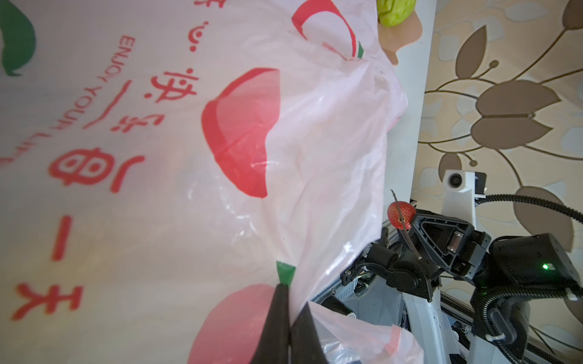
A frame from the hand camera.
<question>Which has more distance from the camera: pixel column 404, row 152 or pixel column 469, row 177? Use a full sentence.</question>
<answer>Of the two, pixel column 469, row 177 and pixel column 404, row 152, the farther is pixel column 404, row 152.</answer>
<question>i need the depth for pixel column 393, row 24
Measure in centimetres. Use a full sentence.</question>
<answer>Measured from the camera, pixel column 393, row 24 is 35.0 centimetres away.</answer>
<question>Where along the depth axis is pixel column 525, row 19, counting from the camera in centimetres? Use a full sentence.</question>
<answer>From the lens, pixel column 525, row 19 is about 46.9 centimetres away.</answer>
<question>Quick one: depth of pixel column 419, row 56 in centimetres? Use a full sentence.</question>
<answer>The estimated depth of pixel column 419, row 56 from the camera is 51.1 centimetres.</answer>
